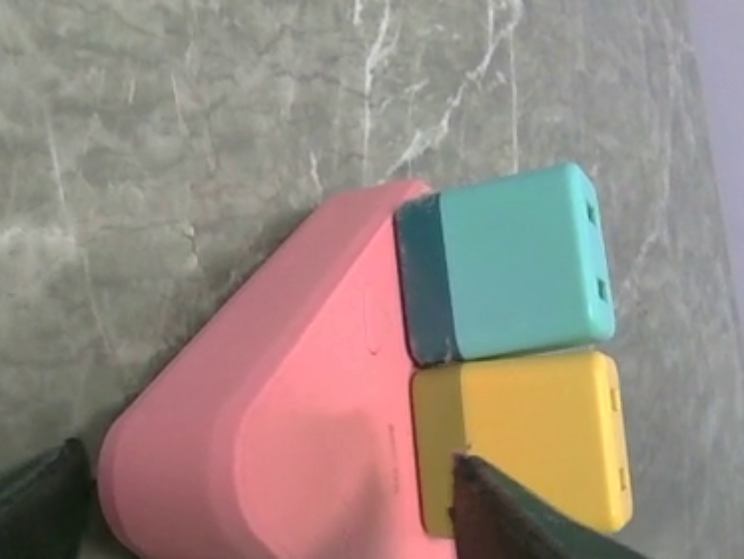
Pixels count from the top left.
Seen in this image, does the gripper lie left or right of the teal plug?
left

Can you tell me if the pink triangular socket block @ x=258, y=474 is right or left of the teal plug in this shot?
left

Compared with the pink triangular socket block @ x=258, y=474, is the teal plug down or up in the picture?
up

